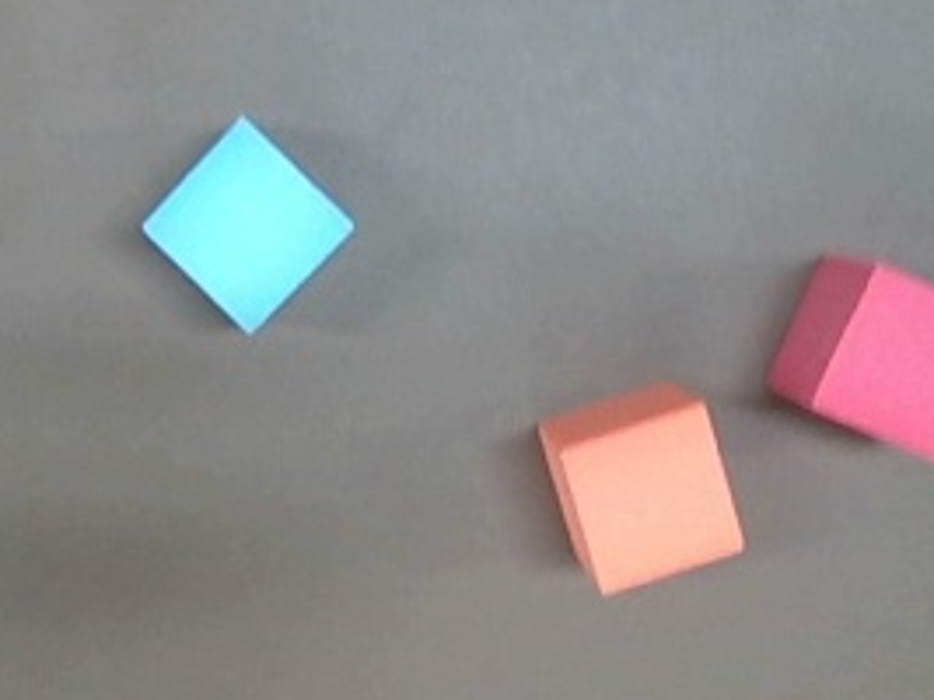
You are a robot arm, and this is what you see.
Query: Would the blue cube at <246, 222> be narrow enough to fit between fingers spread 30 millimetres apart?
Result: no
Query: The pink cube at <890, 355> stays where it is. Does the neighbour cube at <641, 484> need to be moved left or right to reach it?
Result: right
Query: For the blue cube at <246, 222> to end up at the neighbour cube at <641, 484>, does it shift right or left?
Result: right
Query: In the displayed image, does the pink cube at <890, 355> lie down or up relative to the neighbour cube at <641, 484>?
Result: up
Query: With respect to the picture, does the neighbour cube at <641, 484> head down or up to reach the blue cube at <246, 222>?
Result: up
